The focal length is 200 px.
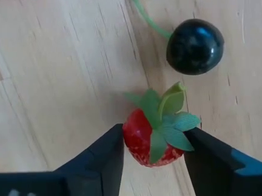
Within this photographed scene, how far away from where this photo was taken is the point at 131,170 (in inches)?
4.71

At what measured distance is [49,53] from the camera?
107 millimetres

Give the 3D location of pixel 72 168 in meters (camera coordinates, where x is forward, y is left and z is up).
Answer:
(0.061, 0.018, -0.022)

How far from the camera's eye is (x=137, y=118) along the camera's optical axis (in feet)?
0.31

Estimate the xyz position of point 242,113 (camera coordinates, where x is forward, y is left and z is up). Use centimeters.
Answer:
(10.2, -5.8, -0.8)

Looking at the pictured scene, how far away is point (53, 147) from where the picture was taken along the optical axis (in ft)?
0.40

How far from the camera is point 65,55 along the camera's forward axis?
0.11 meters

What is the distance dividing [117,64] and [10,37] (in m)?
0.06

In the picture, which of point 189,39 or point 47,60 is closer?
point 189,39

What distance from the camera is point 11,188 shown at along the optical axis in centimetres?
3.7

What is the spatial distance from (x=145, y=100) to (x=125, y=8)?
0.152 feet

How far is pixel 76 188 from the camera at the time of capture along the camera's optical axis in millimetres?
42

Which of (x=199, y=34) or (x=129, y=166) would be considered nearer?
(x=199, y=34)

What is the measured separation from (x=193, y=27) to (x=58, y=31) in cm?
6.7

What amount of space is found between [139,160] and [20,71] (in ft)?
0.27

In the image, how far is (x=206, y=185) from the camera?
7.7 cm

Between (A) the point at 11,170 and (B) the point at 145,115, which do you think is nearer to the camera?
(B) the point at 145,115
